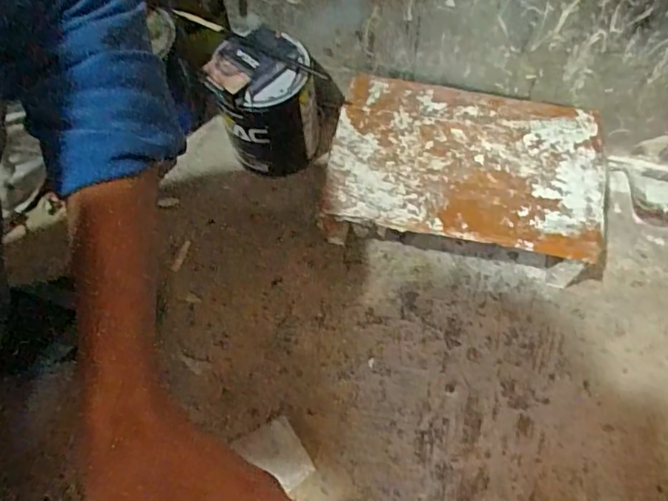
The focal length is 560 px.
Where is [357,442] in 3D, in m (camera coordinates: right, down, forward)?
(0.023, 0.188, 0.547)

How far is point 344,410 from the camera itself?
56.0 cm

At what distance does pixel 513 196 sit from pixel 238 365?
1.082ft

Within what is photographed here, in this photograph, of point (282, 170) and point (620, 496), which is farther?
point (282, 170)

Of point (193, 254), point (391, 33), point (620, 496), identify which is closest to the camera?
point (620, 496)

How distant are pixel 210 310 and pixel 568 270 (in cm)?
37.8

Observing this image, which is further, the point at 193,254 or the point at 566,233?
the point at 193,254

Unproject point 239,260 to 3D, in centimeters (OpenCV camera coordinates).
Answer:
(-10.8, 1.1, 63.7)

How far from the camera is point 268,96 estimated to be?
1.821 feet

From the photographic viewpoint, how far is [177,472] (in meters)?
0.241

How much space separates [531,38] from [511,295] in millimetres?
261

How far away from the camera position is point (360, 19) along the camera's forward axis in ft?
1.887

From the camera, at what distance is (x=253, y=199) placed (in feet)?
2.185

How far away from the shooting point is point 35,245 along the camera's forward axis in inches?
26.53

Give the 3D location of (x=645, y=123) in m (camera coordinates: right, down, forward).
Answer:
(0.332, -0.136, 0.596)

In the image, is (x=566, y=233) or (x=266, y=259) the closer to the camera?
(x=566, y=233)

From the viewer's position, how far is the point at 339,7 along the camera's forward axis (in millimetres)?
572

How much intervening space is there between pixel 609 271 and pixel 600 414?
0.154 m

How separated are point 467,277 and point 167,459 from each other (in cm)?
43.4

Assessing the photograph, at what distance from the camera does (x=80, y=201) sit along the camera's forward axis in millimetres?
282

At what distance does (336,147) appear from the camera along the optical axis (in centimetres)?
58.0

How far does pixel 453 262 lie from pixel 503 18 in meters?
0.252

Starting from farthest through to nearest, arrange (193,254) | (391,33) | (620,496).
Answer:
(193,254)
(391,33)
(620,496)
